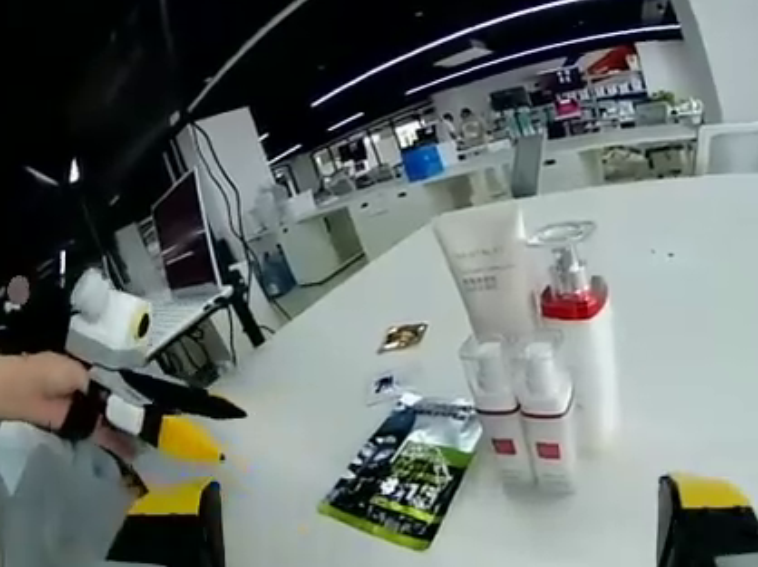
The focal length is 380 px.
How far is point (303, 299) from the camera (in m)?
3.508
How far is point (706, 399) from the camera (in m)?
0.252
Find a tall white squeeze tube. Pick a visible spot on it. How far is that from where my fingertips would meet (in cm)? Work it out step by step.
Where the fingertips would meet: at (469, 471), depth ≈ 12.8 cm
Tall white squeeze tube: at (485, 243), depth ≈ 23.0 cm
Forward = object depth − fingertip depth = 23.0 − 12.8 = 10.2 cm
Right of the fingertips ≈ 1.7 cm
Down from the fingertips ≈ -10.0 cm
Total distance = √(forward² + right² + down²) = √(10.2² + 1.7² + (-10.0)²) = 14.4 cm
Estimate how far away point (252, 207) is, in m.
3.998
